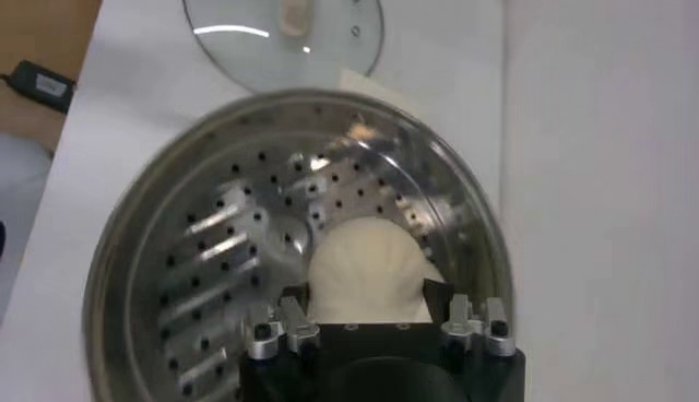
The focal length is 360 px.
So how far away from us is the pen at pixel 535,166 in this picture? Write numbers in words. Pen not found.
Is a perforated tray visible? Yes.
Please compute the straight-line distance between pixel 511,189 and pixel 123,202. Write numbers in words. Four hundred eighty-two millimetres.
